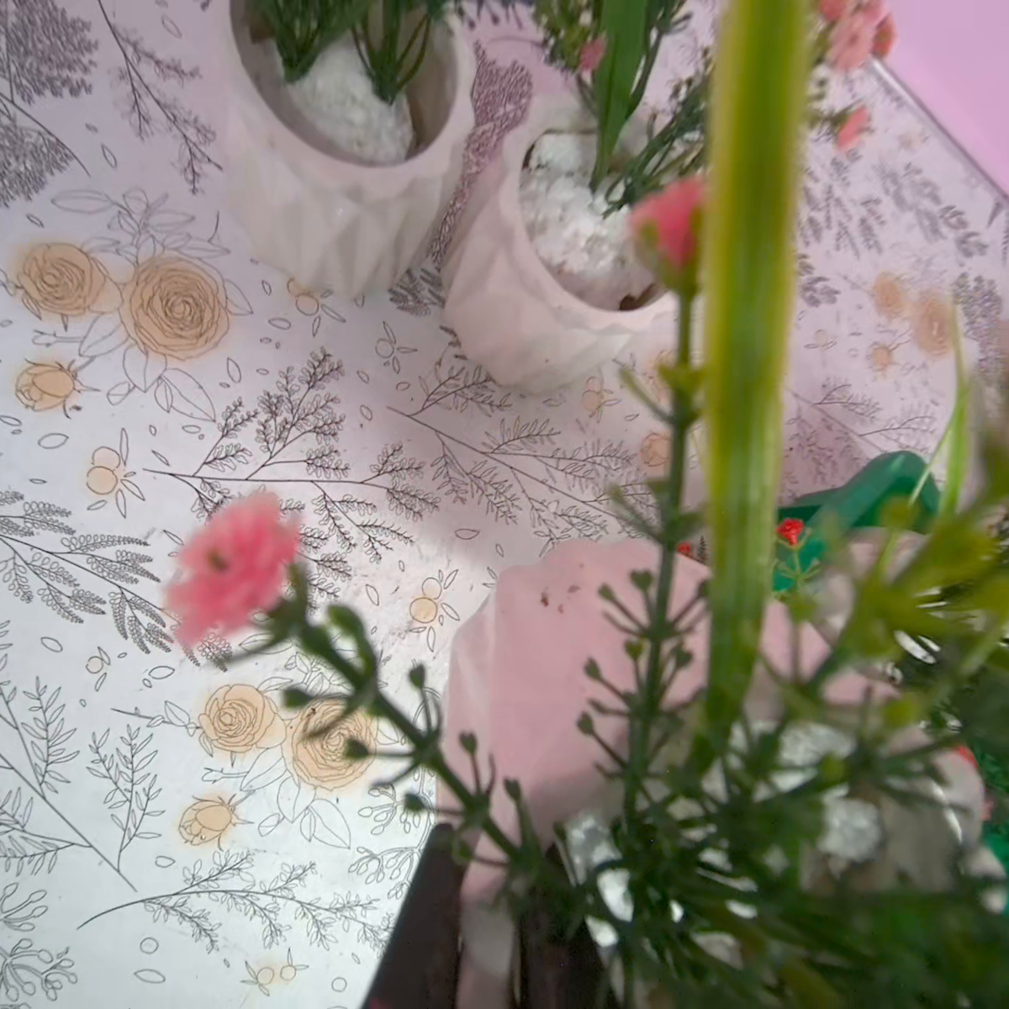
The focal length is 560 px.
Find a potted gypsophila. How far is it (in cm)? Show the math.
Position in the image: (350, 120)
Edge pixels: (225, 148), (462, 148)
Span in pixels = 462 − 225 = 237 px
Physical span ≈ 7.9 cm
Depth = focal length × physical span ÷ span in pixels = 560 × 7.9 ÷ 237 = 18.7 cm
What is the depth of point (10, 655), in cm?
21.0
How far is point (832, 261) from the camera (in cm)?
33.7
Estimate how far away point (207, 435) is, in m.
0.232
